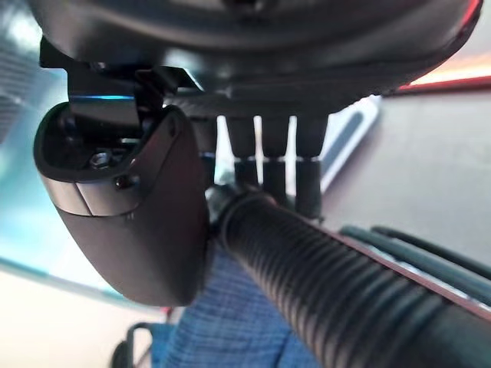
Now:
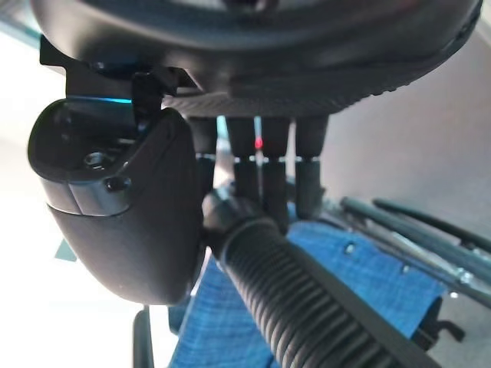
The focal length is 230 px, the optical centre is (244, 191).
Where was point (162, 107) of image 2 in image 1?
on the gripper
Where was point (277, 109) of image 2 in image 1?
on the gripper
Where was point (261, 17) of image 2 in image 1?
on the gripper
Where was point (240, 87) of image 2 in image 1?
on the gripper
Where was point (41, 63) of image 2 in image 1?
on the gripper
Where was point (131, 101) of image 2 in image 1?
on the gripper
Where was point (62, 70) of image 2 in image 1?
on the gripper
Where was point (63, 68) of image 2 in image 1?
on the gripper
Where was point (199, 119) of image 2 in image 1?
on the gripper
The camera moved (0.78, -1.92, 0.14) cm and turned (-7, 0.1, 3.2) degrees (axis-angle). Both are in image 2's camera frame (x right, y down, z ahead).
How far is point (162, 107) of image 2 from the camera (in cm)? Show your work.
Match in image 1: it moves with the camera, so can't triangulate
Depth ≈ 6.2 cm
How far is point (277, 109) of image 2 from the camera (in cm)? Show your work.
Match in image 1: it moves with the camera, so can't triangulate
Depth ≈ 7.5 cm
